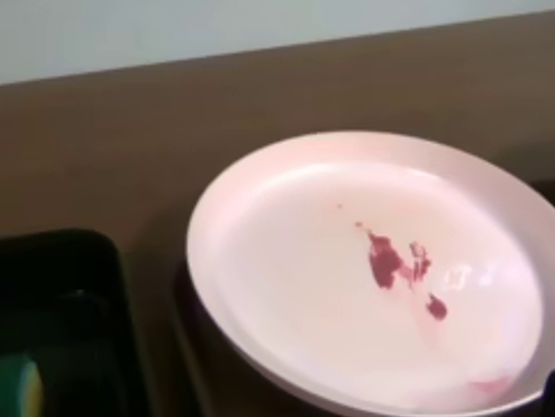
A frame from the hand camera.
Which is further off, the spot at (x=375, y=63) or the spot at (x=174, y=112)? -> spot at (x=375, y=63)
Depth check: is the spot at (x=220, y=311) in front of the spot at (x=121, y=19) from the camera's point of view? -> yes
Need the closer of the spot at (x=8, y=262) and the spot at (x=181, y=70) to the camera. -> spot at (x=8, y=262)
What's the depth to the spot at (x=452, y=320) (centimeters)? -> 36.2
